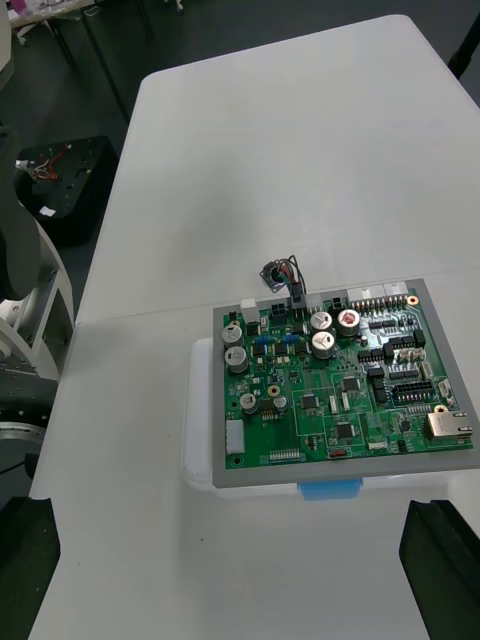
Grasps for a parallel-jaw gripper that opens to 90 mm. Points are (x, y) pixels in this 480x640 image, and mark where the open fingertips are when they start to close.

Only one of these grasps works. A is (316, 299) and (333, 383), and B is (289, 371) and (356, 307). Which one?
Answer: A

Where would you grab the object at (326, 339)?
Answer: [[310, 306], [335, 374]]

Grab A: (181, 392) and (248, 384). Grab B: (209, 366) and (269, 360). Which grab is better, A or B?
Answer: B

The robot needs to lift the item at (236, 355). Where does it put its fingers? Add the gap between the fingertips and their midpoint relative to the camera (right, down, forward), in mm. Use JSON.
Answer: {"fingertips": [[219, 365], [258, 361]], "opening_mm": 33, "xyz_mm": [4, 36, 332]}

